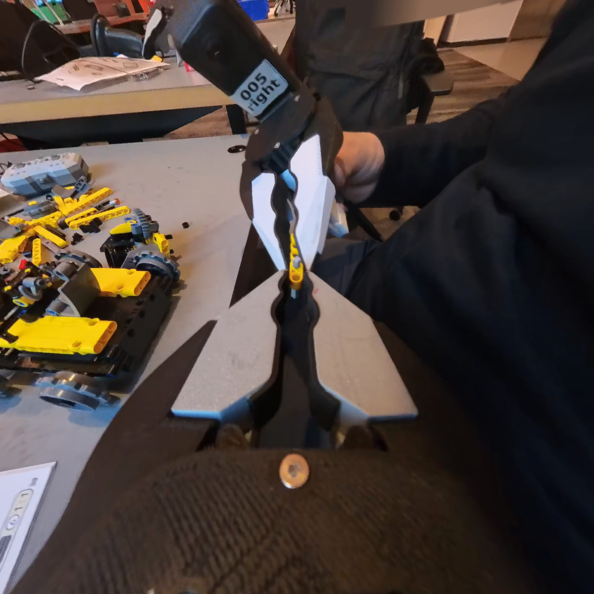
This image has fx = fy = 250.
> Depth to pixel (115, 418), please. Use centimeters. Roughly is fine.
6 cm
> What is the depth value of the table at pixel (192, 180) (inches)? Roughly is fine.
15 in
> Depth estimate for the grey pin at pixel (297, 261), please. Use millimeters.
143 mm
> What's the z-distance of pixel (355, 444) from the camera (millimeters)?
57 mm
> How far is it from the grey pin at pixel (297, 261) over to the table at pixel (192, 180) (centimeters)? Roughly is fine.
33 cm
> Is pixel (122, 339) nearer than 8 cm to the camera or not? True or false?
false
